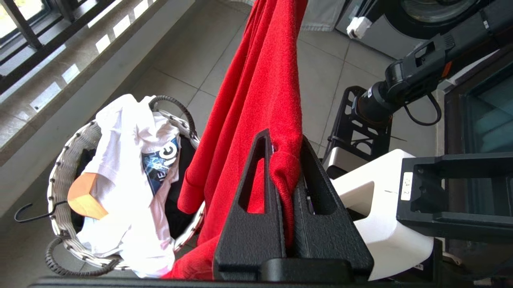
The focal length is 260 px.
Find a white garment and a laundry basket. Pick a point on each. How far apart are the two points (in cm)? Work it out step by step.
White garment: at (139, 140), depth: about 65.3 cm
Laundry basket: at (84, 140), depth: about 64.7 cm
Gap in the image plane: about 13.6 cm
Depth gap = 65.3 - 64.7 = 0.6 cm
Straight-line distance = sqrt(gap in the image plane^2 + depth gap^2) = sqrt(13.6^2 + 0.6^2) = 13.6 cm
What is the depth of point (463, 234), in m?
0.28
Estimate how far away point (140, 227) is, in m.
0.57
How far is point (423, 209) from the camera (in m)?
0.31
